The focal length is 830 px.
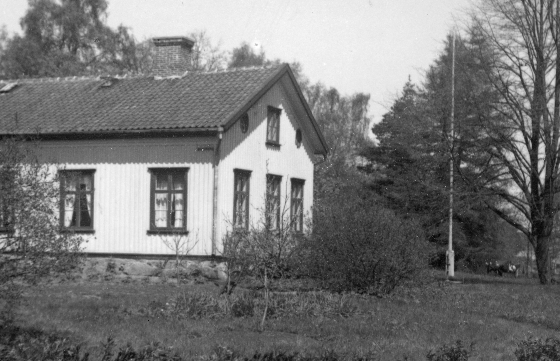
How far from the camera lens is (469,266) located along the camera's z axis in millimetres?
43841

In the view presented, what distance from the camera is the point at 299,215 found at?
60.5 feet

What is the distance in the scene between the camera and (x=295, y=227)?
61.5ft

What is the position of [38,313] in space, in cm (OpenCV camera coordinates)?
(-402, 223, 1372)

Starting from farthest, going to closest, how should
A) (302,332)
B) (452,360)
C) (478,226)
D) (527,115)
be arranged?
(478,226) > (527,115) > (302,332) > (452,360)

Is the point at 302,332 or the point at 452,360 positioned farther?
the point at 302,332

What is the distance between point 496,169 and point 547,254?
3.60 metres

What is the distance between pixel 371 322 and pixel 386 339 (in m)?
1.75

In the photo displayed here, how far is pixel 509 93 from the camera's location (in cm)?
3020

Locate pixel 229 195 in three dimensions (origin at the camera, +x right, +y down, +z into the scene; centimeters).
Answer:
(-138, 41, 2285)

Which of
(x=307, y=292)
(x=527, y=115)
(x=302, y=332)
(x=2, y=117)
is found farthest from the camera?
(x=527, y=115)

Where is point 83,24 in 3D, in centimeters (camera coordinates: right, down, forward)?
(-1084, -862, 4538)

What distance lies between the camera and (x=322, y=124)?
189 ft

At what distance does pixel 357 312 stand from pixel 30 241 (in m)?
6.73

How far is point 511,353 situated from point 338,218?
7.03 metres

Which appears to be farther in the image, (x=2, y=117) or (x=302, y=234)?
(x=2, y=117)

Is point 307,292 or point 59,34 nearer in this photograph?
point 307,292

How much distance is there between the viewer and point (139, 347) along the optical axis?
9.26 metres

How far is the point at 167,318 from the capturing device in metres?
13.5

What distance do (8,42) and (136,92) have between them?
98.7 feet

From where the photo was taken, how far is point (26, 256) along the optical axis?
9835mm

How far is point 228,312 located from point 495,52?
1963cm

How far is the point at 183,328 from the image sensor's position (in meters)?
12.3
